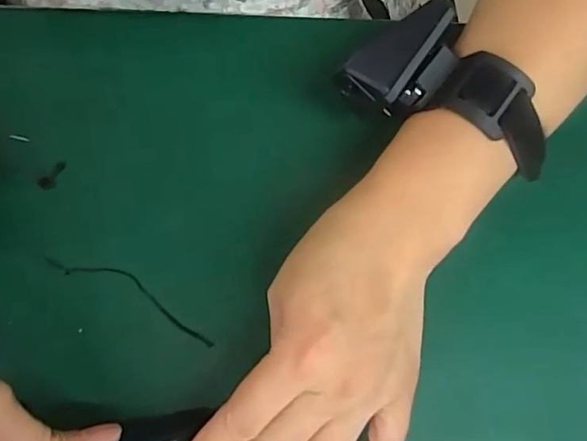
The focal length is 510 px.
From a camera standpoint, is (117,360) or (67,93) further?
(67,93)

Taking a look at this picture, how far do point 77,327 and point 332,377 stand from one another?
142 mm

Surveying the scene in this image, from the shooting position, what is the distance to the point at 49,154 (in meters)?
0.293

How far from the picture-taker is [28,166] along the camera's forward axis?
0.292 metres

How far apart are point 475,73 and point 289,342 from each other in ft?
0.468

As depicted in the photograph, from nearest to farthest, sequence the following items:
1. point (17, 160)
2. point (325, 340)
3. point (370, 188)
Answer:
point (325, 340) → point (370, 188) → point (17, 160)

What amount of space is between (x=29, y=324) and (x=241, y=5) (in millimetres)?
213

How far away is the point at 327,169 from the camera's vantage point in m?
0.285

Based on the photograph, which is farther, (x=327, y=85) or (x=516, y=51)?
(x=327, y=85)

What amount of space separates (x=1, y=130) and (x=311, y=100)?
0.574 feet

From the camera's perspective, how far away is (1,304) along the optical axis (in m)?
0.275

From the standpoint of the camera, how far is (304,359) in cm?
19.8

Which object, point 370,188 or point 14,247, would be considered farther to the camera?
point 14,247

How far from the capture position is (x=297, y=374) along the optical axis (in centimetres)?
19.8

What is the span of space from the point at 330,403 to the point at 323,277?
1.89 inches

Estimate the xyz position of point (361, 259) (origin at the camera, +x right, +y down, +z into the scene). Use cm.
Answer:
(2.9, 1.6, 21.3)

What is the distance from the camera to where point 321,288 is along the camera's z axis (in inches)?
8.27

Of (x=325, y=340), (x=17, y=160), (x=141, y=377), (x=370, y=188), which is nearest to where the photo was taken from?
(x=325, y=340)

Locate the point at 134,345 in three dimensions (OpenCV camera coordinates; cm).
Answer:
(-7.8, 6.1, 26.6)

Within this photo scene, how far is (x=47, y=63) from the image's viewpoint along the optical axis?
307mm

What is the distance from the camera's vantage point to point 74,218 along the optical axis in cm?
28.6

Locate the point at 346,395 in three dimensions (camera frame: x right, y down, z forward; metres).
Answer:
(0.021, 0.068, 0.204)

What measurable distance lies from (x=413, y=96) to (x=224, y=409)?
0.163 metres
